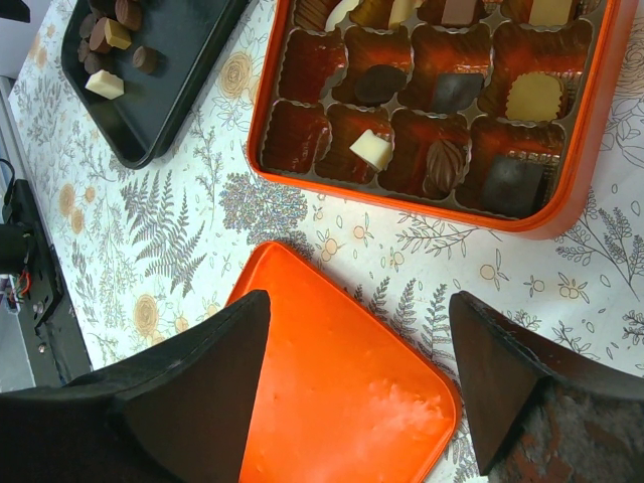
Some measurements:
distance from the point at (187,82) to the flat orange lid near (333,392) is roughly 28.1 cm
From the lens, the flat orange lid near (333,392) is about 28.6 cm away.
The camera is separated from the point at (187,82) by 38.1 cm.
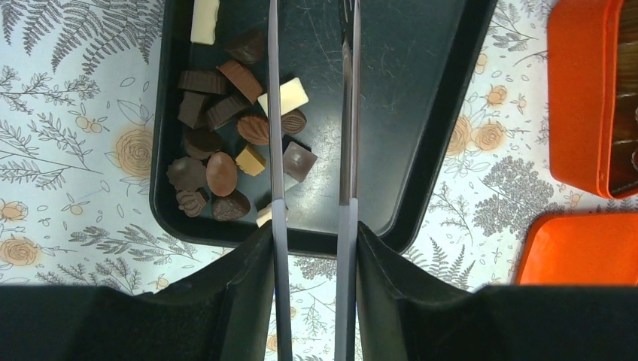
distance from the orange box near (575,90) to the chocolate near (220,173) is roughly 31.8 cm
From the lens, the orange box near (575,90) is about 28.4 cm away.
The camera is separated from the black tray near (392,113) by 29.2 cm.
